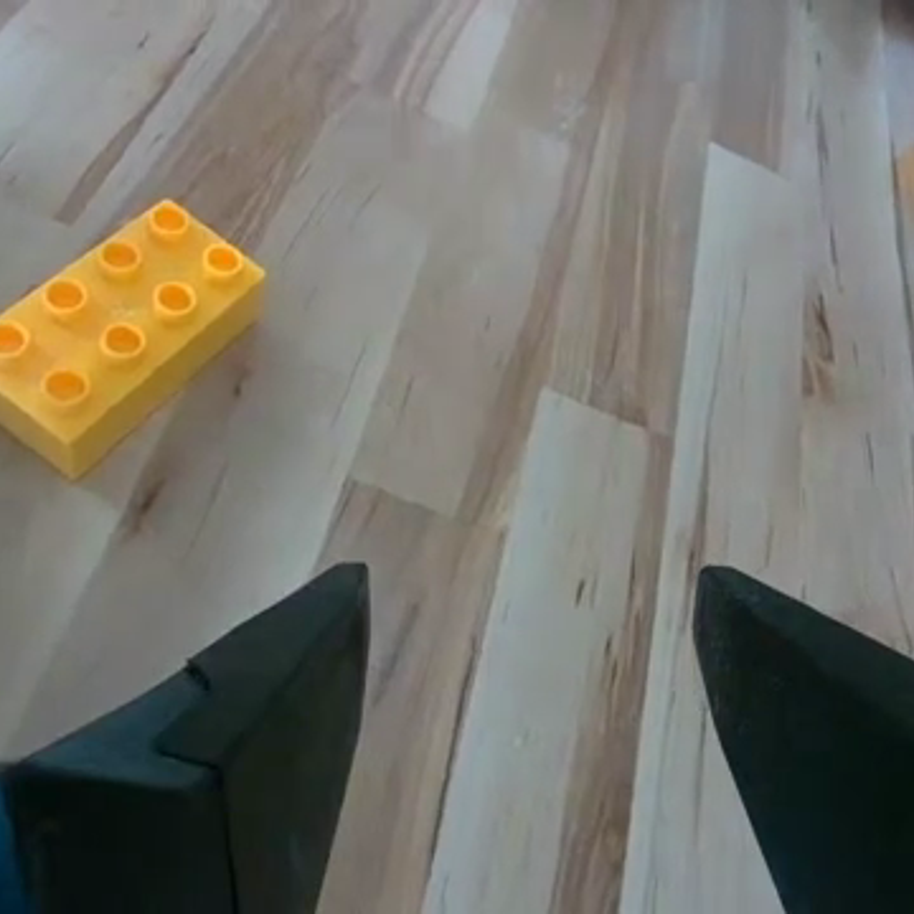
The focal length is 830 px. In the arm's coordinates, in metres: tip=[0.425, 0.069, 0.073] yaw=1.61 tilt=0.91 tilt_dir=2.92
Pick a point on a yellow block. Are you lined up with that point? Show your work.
Yellow block: pixel (110, 331)
Going straight down, the gripper lands at: (401, 734)
Offset right in the image ≈ -0.073 m
Offset up in the image ≈ 0.074 m
Image right, in the arm's axes = (cos(yaw), sin(yaw)) = (cos(1.61), sin(1.61)) = (-0.039, 0.999)
Image up, in the arm's axes = (-sin(yaw), cos(yaw)) = (-0.999, -0.039)
Move = offset right × image right + offset up × image up = -0.073 × (-0.039, 0.999) + 0.074 × (-0.999, -0.039) = (-0.071, -0.076) m
New position = tip + move = (0.425, 0.069) + (-0.071, -0.076) = (0.354, -0.007) m
Length of the move = √((-0.071)² + (-0.076)²) = 0.104 m
Lined up (within 0.02 m)? 0.104 ≥ 0.02, so no
